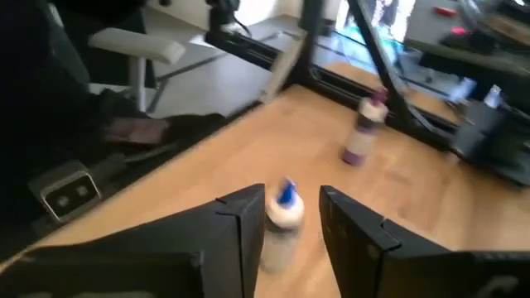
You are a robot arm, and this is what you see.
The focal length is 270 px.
Give me the in-plane correction for aiming the gripper at the blue-tipped bottle near x=280, y=225. (in m) Return JSON. Count right and down as positive.
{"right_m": -0.003, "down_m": 0.078}
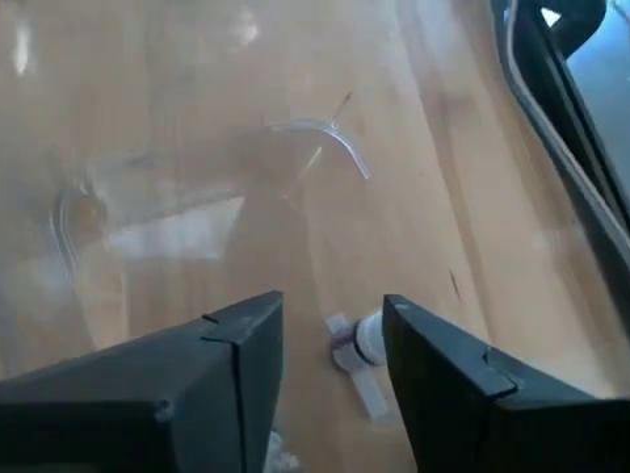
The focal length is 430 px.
Give me the in-plane correction for aiming the gripper at the small pale bottle near x=358, y=344. (in m) Return JSON. Positive means right and down.
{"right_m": 0.014, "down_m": 0.046}
